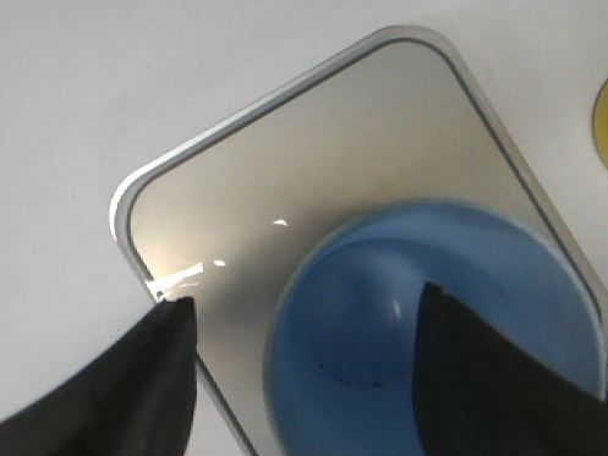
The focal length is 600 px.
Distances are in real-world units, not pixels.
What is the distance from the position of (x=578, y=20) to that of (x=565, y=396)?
226 millimetres

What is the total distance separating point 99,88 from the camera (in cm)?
24.2

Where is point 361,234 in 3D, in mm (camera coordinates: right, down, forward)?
(19, 2, 200)

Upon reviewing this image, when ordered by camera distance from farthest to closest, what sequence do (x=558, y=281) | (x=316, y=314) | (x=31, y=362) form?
(x=31, y=362)
(x=316, y=314)
(x=558, y=281)

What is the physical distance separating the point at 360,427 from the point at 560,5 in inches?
7.86

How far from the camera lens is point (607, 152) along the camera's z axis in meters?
0.252

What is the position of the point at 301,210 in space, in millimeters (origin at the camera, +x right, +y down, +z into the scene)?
(-1, -6, 210)

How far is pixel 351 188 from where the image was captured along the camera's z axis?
0.691 feet

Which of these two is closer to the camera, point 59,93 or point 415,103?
point 415,103

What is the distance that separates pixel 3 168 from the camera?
23.9 centimetres

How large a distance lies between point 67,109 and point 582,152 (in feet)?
0.706

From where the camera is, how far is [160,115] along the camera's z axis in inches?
9.56

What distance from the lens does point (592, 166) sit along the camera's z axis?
257 millimetres

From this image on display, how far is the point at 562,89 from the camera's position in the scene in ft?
0.841

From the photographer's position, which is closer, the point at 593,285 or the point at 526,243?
the point at 526,243

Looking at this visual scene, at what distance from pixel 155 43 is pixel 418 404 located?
0.183m

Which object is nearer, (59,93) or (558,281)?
(558,281)

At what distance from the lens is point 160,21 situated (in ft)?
0.801

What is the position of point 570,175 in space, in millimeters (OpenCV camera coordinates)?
(113, -22, 255)

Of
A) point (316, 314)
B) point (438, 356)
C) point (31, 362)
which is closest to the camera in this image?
point (438, 356)

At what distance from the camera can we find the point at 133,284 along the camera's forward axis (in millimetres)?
242

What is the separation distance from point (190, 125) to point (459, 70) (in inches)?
4.23
